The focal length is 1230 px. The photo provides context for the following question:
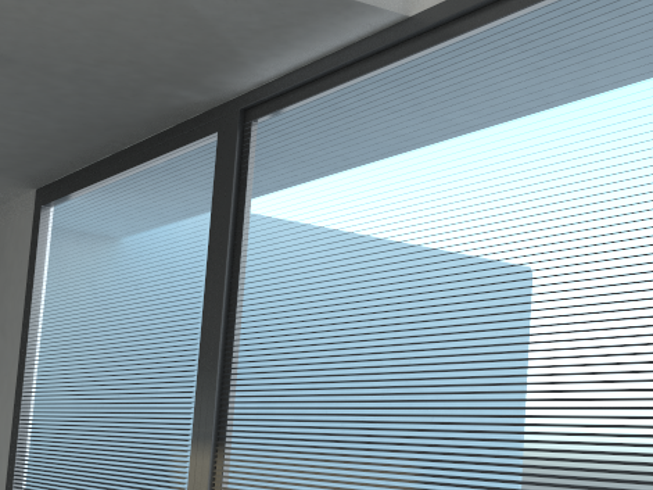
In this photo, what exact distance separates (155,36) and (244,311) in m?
0.91

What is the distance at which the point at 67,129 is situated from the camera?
4.81 meters

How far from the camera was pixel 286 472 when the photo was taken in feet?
12.0

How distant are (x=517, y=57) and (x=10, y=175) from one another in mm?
3244

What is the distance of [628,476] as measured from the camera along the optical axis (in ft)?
8.40

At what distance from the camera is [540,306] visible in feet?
9.39

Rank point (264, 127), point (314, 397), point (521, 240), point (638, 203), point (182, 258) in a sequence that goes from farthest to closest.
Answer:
point (182, 258) > point (264, 127) > point (314, 397) > point (521, 240) > point (638, 203)

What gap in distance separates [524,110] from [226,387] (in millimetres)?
1518

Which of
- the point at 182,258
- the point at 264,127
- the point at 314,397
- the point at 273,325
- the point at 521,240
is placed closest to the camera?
the point at 521,240

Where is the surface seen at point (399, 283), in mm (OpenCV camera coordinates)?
(195, 105, 3329)

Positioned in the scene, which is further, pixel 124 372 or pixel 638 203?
pixel 124 372

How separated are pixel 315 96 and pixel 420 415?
1.19 metres

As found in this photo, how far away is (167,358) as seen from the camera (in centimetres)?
444

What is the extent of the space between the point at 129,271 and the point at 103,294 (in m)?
0.26

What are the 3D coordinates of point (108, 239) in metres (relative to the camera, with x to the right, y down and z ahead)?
(-0.91, -0.02, 5.08)

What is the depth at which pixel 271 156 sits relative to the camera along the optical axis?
400cm

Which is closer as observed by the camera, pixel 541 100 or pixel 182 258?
pixel 541 100

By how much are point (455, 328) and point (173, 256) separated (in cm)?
168

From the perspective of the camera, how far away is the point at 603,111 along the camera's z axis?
280 centimetres

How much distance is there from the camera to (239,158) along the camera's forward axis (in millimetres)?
4202

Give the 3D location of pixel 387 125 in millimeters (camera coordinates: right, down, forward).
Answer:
(167, -332, 3501)

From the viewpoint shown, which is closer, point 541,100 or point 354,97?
point 541,100

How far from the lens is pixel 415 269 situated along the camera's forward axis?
3.28 metres
